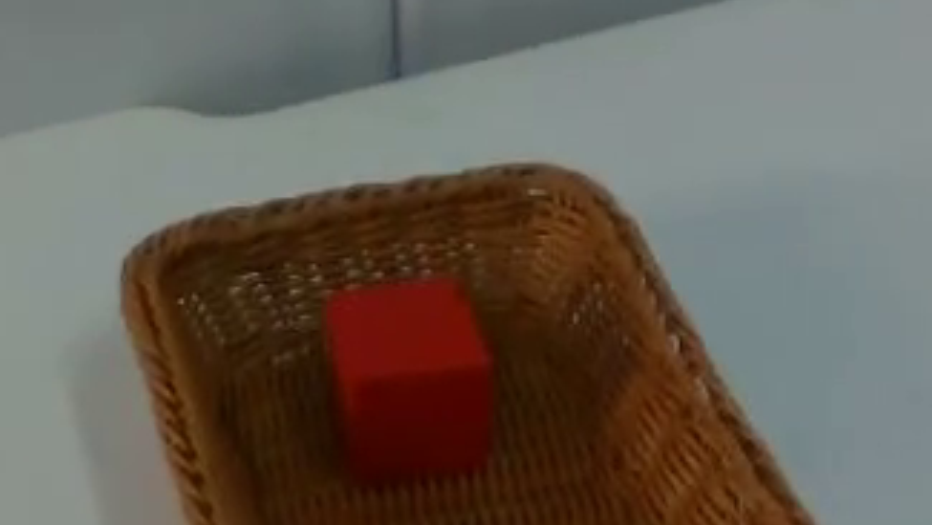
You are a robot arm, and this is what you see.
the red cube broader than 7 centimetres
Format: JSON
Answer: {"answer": false}
